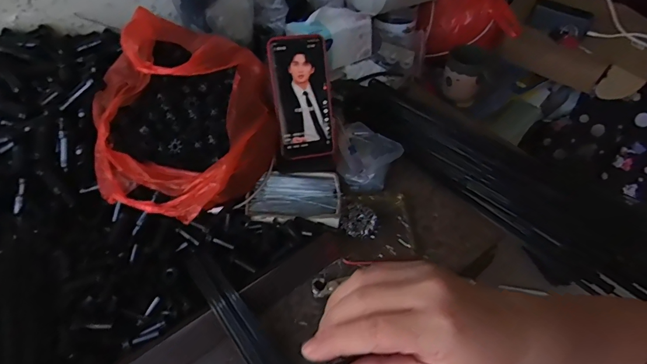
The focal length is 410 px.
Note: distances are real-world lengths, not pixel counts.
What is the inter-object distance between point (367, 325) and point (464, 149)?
469mm

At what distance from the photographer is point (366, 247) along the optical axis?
1.805 feet

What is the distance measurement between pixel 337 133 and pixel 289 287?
0.26 meters

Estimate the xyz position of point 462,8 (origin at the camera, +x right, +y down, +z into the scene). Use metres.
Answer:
(0.300, -0.375, 0.879)

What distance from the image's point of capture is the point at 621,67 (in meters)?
0.86

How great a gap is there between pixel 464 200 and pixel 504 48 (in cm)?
49.9

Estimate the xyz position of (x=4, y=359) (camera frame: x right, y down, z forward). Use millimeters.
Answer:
(-305, 169, 398)

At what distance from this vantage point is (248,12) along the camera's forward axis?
2.417ft

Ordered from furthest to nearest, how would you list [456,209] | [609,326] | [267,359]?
[456,209]
[267,359]
[609,326]

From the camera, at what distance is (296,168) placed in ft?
1.94

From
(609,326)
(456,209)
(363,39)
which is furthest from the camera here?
(363,39)

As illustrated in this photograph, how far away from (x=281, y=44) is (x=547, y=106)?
3.466 ft

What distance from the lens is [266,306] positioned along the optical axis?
48.5 cm

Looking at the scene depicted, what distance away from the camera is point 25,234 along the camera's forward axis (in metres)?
0.47

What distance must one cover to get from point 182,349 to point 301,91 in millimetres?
347

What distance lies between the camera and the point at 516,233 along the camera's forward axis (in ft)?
1.89

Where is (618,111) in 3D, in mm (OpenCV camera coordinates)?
(830, -198, 1141)

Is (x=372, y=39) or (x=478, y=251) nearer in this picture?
(x=478, y=251)

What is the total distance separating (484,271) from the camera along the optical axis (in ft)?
2.04

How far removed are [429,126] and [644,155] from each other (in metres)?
0.89

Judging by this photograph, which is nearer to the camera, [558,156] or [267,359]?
[267,359]

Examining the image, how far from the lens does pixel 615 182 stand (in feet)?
4.06

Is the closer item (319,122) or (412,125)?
(319,122)
